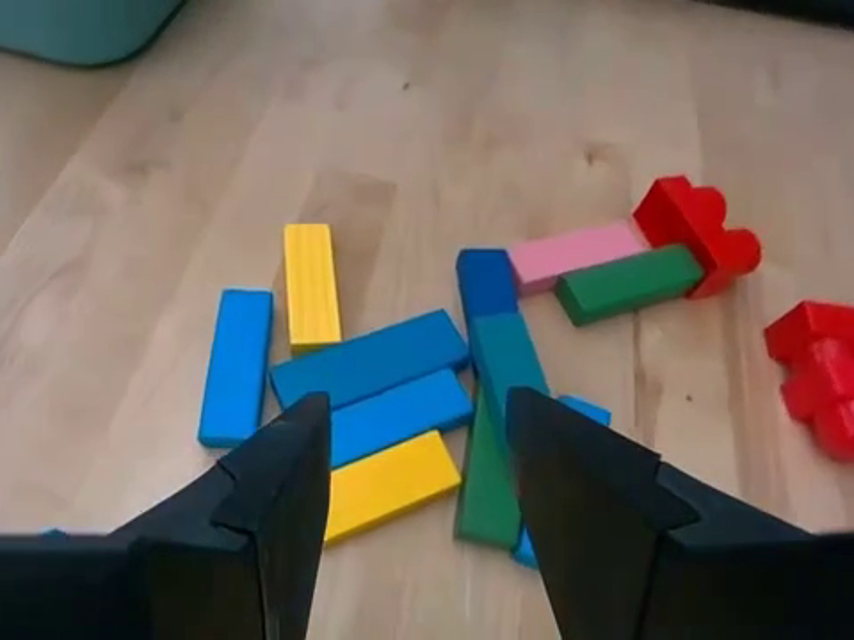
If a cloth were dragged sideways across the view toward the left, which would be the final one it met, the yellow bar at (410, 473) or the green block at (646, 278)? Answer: the yellow bar
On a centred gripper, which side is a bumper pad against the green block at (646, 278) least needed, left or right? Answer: left
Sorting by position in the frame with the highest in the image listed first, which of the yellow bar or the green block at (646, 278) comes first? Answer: the green block
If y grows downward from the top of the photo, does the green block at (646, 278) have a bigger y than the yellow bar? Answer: no
